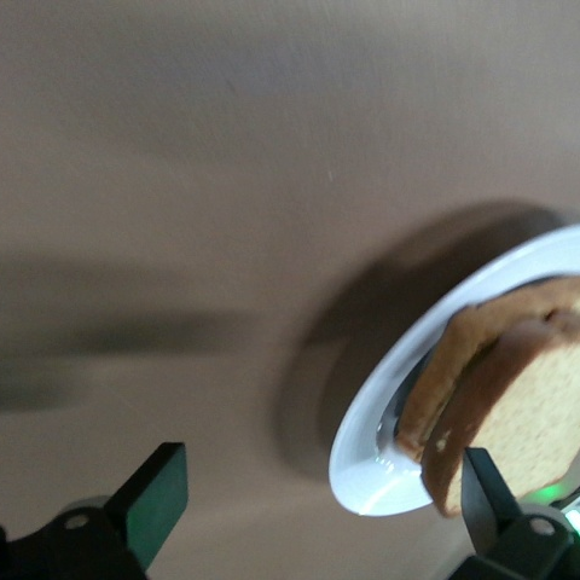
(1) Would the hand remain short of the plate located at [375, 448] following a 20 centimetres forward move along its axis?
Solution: No
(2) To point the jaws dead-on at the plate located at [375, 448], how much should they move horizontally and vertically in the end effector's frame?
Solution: Go 2.2 centimetres to the right and 3.0 centimetres down.
